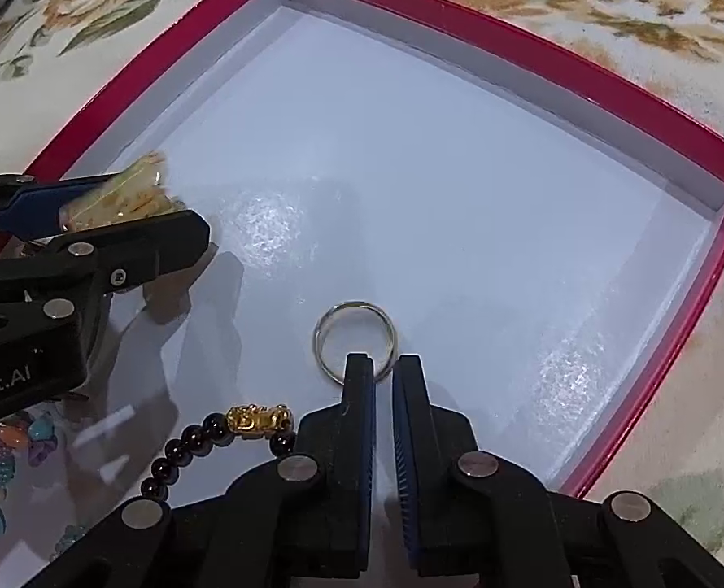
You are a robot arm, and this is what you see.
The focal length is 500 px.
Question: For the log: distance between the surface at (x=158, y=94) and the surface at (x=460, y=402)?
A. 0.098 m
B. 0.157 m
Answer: B

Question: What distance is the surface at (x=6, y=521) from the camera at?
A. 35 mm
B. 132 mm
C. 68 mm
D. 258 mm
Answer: B

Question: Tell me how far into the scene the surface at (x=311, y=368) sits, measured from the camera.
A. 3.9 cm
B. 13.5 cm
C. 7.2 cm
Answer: B

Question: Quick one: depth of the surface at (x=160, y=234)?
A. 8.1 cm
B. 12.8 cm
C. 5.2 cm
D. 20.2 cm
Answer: B

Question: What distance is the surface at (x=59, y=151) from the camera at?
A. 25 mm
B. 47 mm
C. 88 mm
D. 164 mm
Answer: D

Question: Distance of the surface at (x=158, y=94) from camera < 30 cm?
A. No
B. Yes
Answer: B

